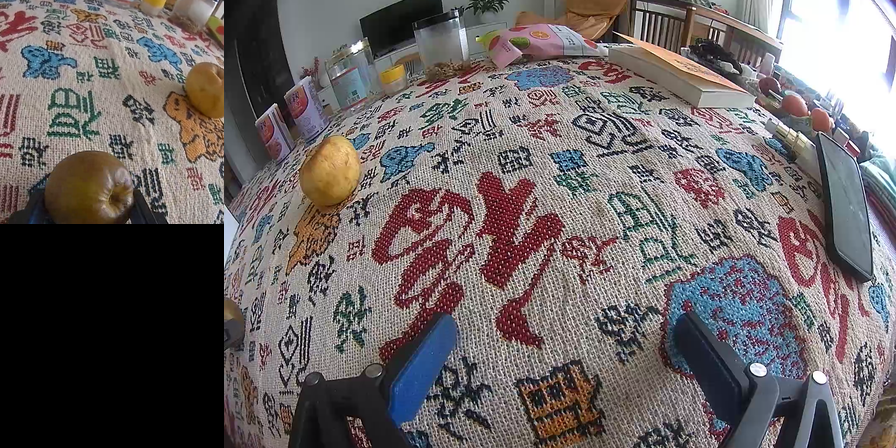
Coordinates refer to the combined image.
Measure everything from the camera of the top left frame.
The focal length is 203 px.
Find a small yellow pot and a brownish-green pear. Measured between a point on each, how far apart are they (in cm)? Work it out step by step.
Small yellow pot: pixel (154, 2), depth ≈ 33.3 cm
Brownish-green pear: pixel (89, 194), depth ≈ 9.2 cm
Difference across the image ≈ 34.6 cm
Depth difference = 33.3 - 9.2 = 24.1 cm
Distance = sqrt(difference across the image^2 + depth difference^2) = sqrt(34.6^2 + 24.1^2) = 42.2 cm
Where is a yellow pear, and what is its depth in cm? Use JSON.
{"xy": [211, 94], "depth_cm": 18.0}
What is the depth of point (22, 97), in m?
0.17
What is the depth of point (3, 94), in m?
0.17
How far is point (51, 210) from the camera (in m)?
0.10
